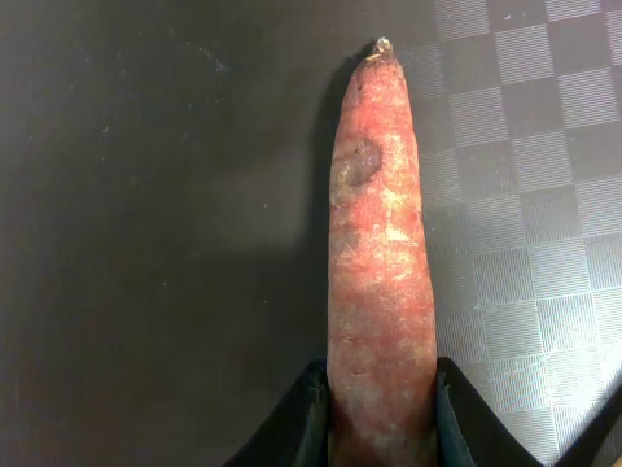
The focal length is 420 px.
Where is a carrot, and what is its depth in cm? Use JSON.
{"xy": [381, 306], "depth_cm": 7.9}
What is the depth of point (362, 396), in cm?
7.6
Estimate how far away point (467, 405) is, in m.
0.070
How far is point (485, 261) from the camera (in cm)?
10.0
